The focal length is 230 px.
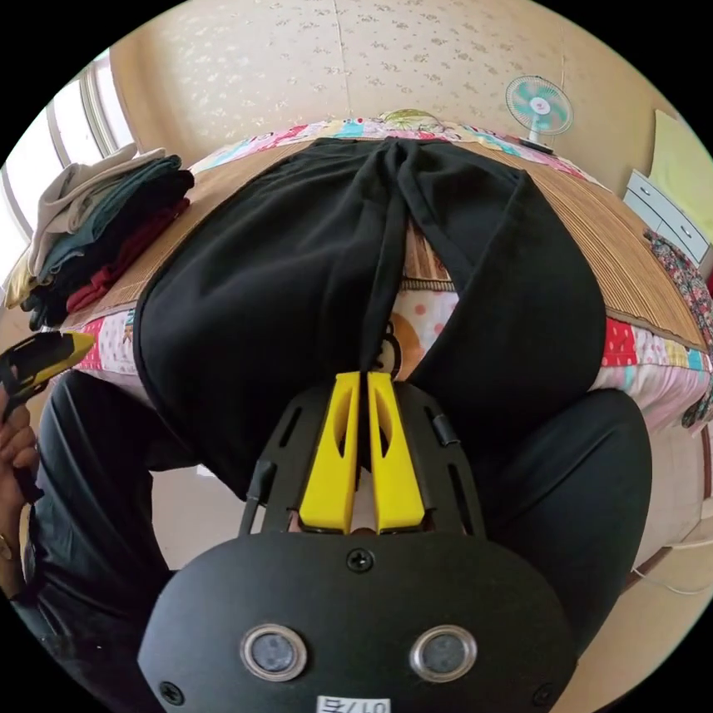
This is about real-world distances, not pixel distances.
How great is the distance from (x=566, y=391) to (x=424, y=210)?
0.738 ft

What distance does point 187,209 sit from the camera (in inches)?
16.98

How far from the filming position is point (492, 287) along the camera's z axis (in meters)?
0.162

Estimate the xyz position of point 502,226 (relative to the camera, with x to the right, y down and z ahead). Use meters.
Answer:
(0.129, -0.120, 0.170)

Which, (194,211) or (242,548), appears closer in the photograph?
(242,548)

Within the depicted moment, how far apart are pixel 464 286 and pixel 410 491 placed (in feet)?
0.528

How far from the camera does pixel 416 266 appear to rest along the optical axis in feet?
0.639

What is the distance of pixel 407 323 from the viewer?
0.172 meters

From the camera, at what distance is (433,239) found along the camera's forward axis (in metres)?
0.204

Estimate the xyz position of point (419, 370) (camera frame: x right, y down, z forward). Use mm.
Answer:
(43, 9, 156)

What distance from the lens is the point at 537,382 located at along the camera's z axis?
0.153 metres

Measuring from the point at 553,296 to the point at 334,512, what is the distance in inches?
8.96

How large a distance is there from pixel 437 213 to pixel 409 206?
3.1 cm

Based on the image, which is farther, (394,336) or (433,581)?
(394,336)

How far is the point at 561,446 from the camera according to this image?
13.3cm

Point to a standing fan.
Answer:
(539, 106)

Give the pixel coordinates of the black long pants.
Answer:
(317, 249)

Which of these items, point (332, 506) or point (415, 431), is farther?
point (415, 431)

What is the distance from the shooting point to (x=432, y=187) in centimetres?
23.2
